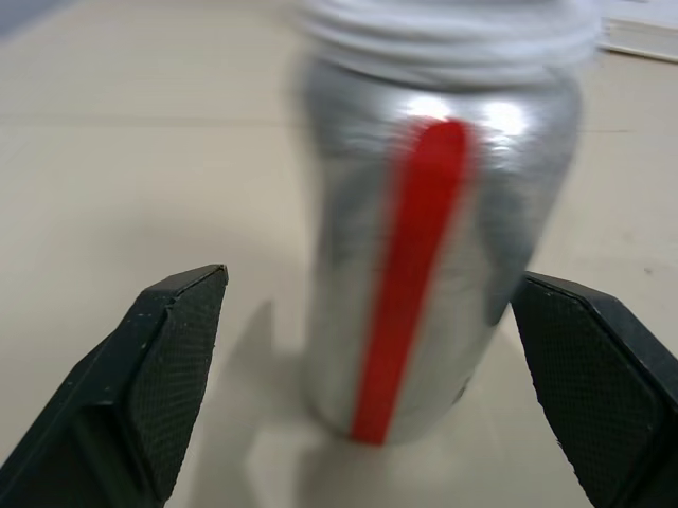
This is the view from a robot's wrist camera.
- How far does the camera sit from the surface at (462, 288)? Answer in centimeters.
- 7.2 cm
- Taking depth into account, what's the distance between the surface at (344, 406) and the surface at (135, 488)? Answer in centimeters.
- 5.1 cm
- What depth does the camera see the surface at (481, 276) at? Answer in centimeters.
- 7.4 cm
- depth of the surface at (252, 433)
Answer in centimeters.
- 10.9 cm
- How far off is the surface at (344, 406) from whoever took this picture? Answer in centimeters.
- 10.3 cm
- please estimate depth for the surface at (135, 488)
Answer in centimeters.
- 6.4 cm
